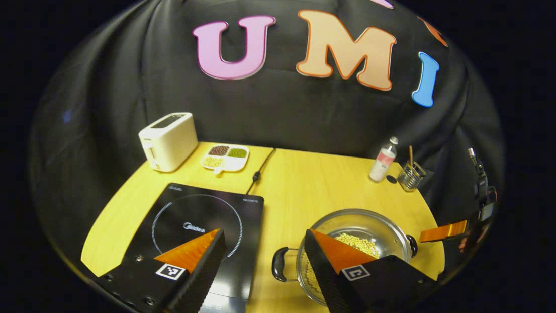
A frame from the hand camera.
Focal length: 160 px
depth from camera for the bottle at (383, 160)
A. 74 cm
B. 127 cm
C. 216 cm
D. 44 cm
D.
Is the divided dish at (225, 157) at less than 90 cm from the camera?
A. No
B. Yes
B.
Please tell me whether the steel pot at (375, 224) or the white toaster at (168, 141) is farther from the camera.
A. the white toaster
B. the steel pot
A.
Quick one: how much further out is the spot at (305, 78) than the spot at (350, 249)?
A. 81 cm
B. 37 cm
B.
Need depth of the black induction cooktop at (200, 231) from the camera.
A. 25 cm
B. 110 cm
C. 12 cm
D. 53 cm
A.
